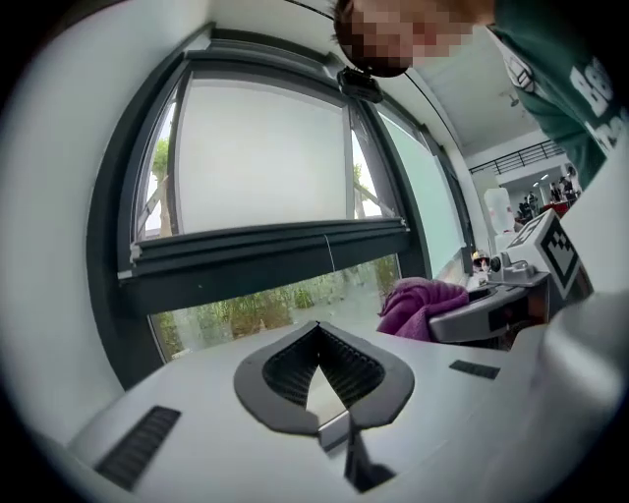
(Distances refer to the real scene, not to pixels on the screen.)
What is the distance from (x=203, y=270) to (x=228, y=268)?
0.136ft

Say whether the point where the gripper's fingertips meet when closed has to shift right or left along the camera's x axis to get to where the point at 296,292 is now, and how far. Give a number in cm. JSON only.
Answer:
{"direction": "left", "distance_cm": 5.9}

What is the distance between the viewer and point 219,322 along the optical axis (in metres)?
0.289

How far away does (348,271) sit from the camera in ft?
1.583

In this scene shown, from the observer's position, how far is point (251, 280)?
0.838 feet

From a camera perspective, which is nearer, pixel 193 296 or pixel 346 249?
pixel 193 296

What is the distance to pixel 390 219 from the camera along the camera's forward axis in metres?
0.466

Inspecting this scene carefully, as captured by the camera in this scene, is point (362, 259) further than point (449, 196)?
No

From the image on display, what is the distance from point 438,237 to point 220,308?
144.6 cm

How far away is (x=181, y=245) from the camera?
0.191 m

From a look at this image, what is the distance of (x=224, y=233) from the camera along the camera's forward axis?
0.747 feet

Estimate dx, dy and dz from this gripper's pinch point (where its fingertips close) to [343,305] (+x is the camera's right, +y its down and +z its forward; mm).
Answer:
(85, 127, 359)

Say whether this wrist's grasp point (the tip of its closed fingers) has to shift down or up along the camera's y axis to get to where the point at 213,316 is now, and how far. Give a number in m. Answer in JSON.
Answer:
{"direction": "down", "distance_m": 0.098}

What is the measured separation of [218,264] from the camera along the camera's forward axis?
0.737 ft

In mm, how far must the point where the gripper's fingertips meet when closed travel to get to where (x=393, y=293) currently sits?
100

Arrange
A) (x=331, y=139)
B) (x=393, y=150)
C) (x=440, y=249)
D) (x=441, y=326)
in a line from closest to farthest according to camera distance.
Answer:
(x=441, y=326) → (x=393, y=150) → (x=331, y=139) → (x=440, y=249)

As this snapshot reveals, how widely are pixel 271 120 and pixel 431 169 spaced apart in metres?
1.657

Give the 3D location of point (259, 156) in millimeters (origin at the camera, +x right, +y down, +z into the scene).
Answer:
(-204, -347, 476)

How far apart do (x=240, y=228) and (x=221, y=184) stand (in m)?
0.315

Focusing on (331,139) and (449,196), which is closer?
(331,139)

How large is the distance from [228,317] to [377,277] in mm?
527

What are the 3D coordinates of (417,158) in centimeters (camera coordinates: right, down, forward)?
(90.1, -81.5, 103.9)

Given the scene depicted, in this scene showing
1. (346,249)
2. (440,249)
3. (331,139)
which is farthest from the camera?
(440,249)

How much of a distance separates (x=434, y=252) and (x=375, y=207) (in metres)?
0.688

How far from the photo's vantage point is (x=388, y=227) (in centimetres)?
45.1

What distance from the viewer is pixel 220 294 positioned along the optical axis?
0.751 ft

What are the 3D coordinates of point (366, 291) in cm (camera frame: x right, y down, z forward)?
(18.9, 15.3, 52.7)
